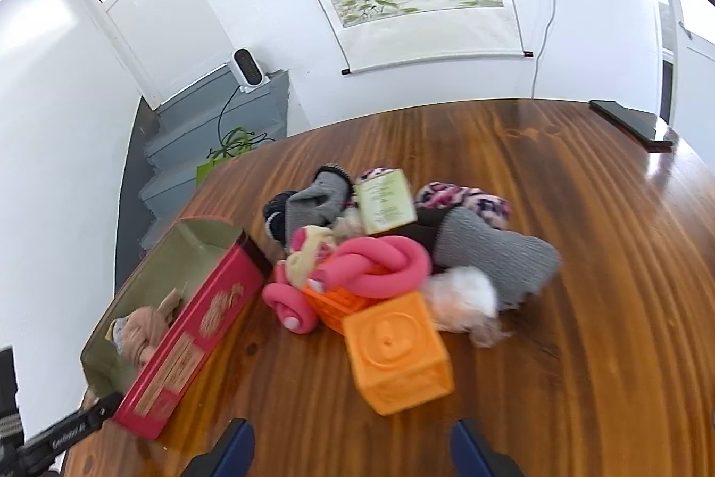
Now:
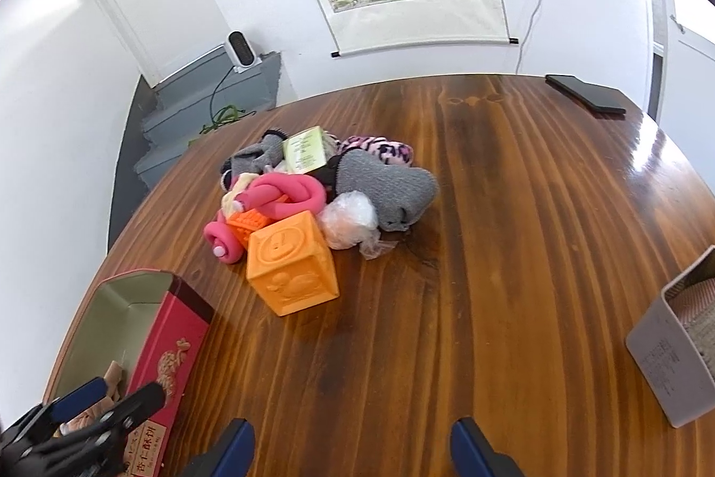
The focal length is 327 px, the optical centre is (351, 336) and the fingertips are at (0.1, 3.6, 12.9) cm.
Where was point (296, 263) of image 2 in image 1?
[421, 369]
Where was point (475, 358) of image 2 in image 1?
[604, 458]
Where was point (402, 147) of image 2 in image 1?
[503, 204]
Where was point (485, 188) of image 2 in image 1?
[583, 251]
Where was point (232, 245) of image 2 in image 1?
[307, 316]
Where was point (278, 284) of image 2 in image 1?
[393, 388]
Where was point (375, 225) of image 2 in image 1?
[497, 312]
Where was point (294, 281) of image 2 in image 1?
[411, 383]
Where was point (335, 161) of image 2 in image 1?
[434, 220]
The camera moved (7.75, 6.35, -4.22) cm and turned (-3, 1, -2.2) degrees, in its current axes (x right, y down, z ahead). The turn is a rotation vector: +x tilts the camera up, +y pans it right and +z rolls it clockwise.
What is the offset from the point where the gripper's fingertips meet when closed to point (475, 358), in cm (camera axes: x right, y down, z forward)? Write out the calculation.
Same point in image 1: (604, 458)
Lens distortion: too large to triangulate
Depth by eye ≈ 20.4 cm
Right of the camera ≈ 8.2 cm
Down from the camera ≈ 1.4 cm
Offset = (right, down, depth) - fingertips = (8.2, 1.4, 20.4) - (0.1, 3.6, 12.9) = (8.1, -2.2, 7.5) cm
Would closing now pinch that exact spot? no
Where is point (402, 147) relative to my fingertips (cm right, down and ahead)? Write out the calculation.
Same point in image 1: (503, 204)
Lens distortion: too large to triangulate
Depth by eye ≈ 27.4 cm
Right of the camera ≈ 5.0 cm
Down from the camera ≈ -18.2 cm
Offset = (right, down, depth) - fingertips = (5.0, -18.2, 27.4) - (0.1, 3.6, 12.9) = (4.9, -21.8, 14.5) cm
Would closing now pinch that exact spot? no
